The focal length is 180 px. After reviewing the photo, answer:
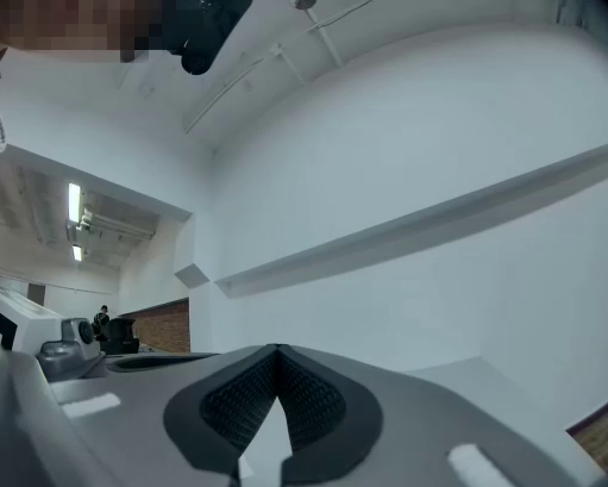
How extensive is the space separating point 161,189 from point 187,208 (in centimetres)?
29.1

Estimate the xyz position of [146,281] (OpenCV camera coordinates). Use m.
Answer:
(-2.740, 0.636, 2.410)

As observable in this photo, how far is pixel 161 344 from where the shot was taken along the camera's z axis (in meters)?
1.924

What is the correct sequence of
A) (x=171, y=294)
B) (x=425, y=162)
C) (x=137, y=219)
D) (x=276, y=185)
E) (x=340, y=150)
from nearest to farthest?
(x=425, y=162), (x=340, y=150), (x=276, y=185), (x=171, y=294), (x=137, y=219)

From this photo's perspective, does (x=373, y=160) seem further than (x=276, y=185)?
No

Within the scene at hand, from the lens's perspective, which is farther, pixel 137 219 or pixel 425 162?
pixel 137 219

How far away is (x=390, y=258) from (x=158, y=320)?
10.298ft

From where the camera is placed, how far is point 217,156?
1.931 meters

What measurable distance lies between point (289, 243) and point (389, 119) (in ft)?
3.234

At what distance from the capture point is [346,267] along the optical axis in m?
1.038

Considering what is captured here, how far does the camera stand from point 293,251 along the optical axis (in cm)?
105.2

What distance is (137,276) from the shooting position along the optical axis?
280.9 cm

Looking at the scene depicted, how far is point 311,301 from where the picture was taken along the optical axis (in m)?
1.085

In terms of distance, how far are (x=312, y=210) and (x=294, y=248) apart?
0.819 feet

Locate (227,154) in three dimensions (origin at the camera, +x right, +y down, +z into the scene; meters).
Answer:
(-0.831, -1.018, 1.802)

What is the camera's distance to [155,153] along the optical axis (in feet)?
4.128

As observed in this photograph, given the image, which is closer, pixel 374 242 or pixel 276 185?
pixel 374 242

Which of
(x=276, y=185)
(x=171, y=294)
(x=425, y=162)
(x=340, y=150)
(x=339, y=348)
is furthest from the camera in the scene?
(x=171, y=294)

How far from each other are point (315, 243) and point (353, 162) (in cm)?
52.5

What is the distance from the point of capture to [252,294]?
1.329 m

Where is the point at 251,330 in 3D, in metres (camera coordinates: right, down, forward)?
(-0.397, 0.672, 1.248)

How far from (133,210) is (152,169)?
2.165 metres

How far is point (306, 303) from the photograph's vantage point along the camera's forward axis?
109.9cm
